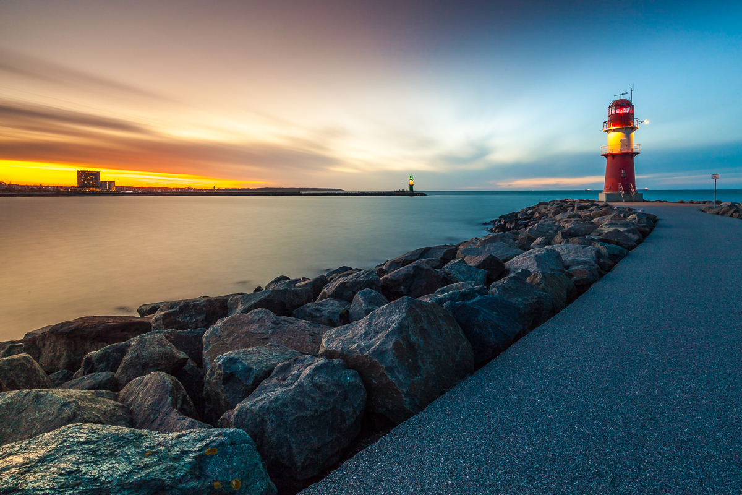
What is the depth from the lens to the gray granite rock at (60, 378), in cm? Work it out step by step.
Edge pixels: (50, 382), (73, 372)
Physical size parallel to the image plane ≈ 26.4 cm
Size in the image = √((73 − 50)² + (382 − 372)²) = 25 px
Focal length ≈ 360 px
Depth = focal length × physical size / size in the image = 360 × 26.4 / 25 = 380.2 cm
